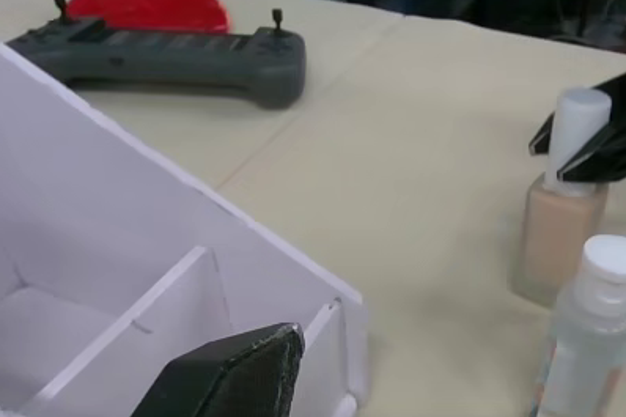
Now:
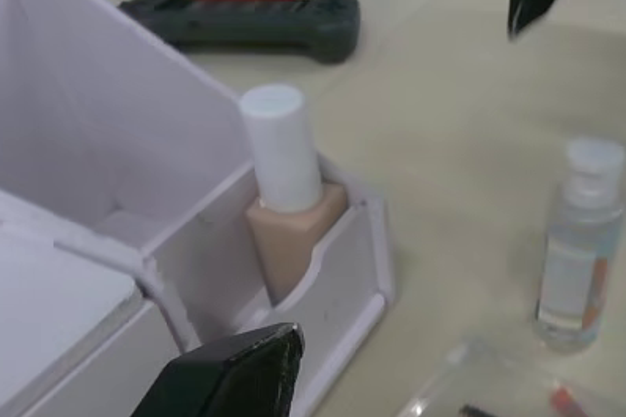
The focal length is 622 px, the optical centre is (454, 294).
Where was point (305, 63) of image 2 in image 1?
[244, 108]
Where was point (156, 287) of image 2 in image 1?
out of view
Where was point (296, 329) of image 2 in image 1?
on the gripper
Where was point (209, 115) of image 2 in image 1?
[148, 192]
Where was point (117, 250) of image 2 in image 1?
out of view
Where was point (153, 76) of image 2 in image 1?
[75, 142]
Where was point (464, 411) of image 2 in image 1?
out of view
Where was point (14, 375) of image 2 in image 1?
out of view
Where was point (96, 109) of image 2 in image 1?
out of view
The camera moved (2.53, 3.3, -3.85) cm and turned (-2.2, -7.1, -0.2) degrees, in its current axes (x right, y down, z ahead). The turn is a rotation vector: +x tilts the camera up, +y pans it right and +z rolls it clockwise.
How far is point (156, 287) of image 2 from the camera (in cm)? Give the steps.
Match in image 1: out of view, so can't triangulate
Depth by eye ≈ 16.8 cm
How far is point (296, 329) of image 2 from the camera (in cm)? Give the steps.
Match in image 1: it moves with the camera, so can't triangulate
Depth by eye ≈ 10.0 cm
